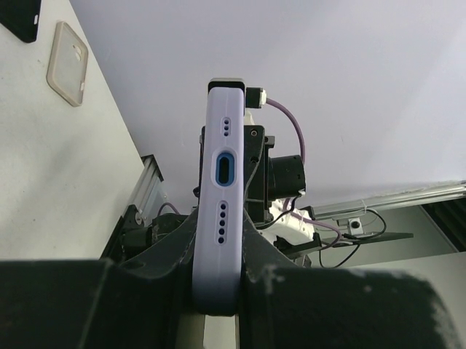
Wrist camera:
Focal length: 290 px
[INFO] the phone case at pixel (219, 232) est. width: 0.5 in
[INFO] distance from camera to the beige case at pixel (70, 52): 20.7 in
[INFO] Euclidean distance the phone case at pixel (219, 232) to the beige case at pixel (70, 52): 23.1 in
